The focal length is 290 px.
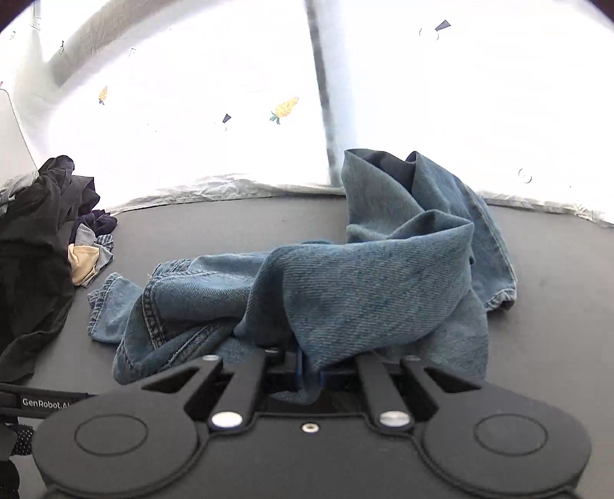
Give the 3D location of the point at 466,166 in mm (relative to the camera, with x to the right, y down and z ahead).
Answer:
(274, -183, 436)

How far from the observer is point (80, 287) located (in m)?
0.464

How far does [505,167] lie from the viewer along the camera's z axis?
1.364 feet

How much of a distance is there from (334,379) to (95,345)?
1.440 feet

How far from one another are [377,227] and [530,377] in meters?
0.262

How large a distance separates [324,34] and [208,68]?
0.219 metres

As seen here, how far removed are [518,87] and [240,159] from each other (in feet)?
1.777

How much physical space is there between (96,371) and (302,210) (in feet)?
1.450

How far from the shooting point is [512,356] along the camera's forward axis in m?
0.244

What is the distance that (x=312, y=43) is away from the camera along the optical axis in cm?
34.2

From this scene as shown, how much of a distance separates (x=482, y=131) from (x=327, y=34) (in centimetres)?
29.5

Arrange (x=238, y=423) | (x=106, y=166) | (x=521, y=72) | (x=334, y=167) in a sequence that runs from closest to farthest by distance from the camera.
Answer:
1. (x=238, y=423)
2. (x=521, y=72)
3. (x=334, y=167)
4. (x=106, y=166)

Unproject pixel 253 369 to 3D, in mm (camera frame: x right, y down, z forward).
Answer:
(-19, 31, 83)

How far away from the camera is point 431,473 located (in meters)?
0.039

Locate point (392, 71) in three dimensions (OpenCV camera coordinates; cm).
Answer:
(12.0, -29.9, 34.9)

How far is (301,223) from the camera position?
1.582 feet

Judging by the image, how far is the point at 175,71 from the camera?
409mm

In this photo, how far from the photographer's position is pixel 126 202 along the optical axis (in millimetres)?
686

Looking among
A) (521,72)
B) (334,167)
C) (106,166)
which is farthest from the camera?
(106,166)

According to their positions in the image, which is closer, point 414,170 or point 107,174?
point 414,170

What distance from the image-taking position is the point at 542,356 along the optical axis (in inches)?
9.13

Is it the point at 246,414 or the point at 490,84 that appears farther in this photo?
the point at 490,84
